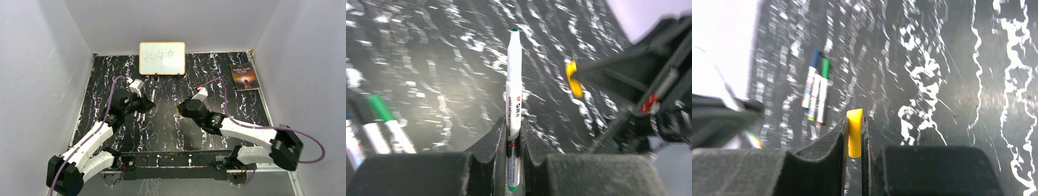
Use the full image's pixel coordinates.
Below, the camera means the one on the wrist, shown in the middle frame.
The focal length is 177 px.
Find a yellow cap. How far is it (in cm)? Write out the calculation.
Position in the image: (577, 89)
Endpoints: (569, 62), (578, 97)
Size in pixels = sqrt((578 - 569)**2 + (97 - 62)**2) = 36 px
True size ~ 4.7 cm
Distance from the camera = focal length * true size / size in pixels = 177 * 4.7 / 36 = 23.1 cm
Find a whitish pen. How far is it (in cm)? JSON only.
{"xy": [514, 82], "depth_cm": 10.4}
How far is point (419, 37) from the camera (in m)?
0.287
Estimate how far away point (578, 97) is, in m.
0.429
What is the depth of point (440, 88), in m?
0.284
